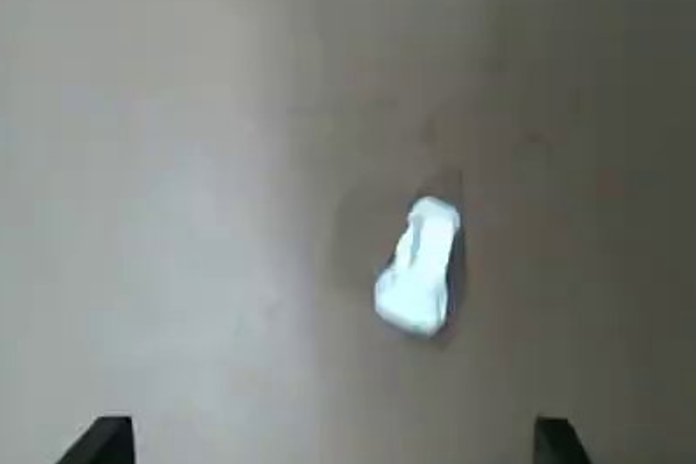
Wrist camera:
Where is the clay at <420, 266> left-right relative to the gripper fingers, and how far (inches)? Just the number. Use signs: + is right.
1.0
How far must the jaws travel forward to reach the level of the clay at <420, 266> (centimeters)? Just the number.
14.0
